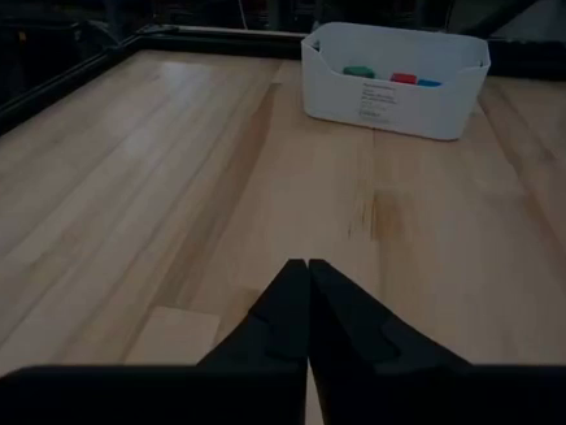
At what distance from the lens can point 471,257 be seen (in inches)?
12.16

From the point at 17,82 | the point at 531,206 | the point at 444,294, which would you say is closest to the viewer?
the point at 444,294

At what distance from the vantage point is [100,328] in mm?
245

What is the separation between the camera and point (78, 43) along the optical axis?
2163mm

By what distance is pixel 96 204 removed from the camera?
34.4 centimetres

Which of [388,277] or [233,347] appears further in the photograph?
[388,277]

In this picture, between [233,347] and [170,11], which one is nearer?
[233,347]

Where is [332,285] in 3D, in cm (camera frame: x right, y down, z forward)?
(1.0, 1.5, 8.9)

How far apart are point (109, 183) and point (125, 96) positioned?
0.713 feet

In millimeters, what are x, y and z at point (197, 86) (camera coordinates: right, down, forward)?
(-119, -175, 580)

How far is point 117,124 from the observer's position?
18.61 inches

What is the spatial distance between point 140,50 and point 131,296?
1.901ft

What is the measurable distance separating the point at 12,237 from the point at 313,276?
11.79 inches

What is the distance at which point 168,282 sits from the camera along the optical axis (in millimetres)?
277

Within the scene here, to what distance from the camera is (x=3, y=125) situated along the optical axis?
44.1 centimetres

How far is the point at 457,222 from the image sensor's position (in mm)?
342

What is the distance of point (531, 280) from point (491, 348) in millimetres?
77

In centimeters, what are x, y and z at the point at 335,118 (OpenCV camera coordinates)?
(6.0, -10.7, 48.4)

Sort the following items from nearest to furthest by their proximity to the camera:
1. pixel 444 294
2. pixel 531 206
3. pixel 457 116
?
pixel 444 294
pixel 531 206
pixel 457 116

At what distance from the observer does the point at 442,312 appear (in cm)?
26.6

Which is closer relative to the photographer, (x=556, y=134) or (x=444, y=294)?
(x=444, y=294)

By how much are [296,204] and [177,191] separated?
10.5 cm

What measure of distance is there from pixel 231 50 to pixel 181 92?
0.618 feet
